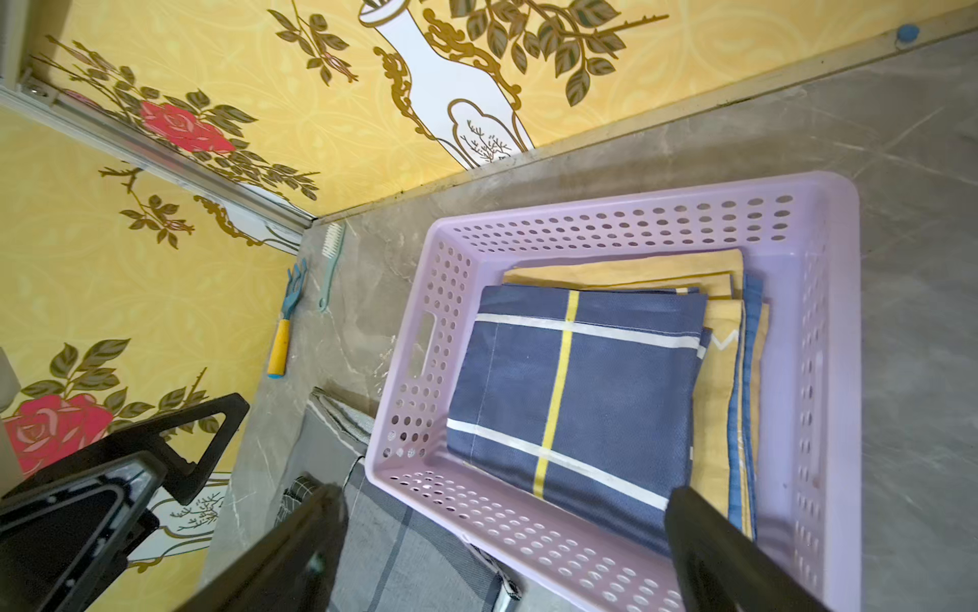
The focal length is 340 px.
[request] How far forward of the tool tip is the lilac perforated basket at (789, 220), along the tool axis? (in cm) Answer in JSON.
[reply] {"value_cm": 17.2}
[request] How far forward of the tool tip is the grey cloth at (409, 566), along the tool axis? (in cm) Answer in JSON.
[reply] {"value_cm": 14.0}
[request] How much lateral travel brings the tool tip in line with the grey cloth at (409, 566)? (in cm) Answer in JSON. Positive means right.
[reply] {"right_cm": -9.2}
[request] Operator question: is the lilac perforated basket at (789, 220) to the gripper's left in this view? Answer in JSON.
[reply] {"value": false}
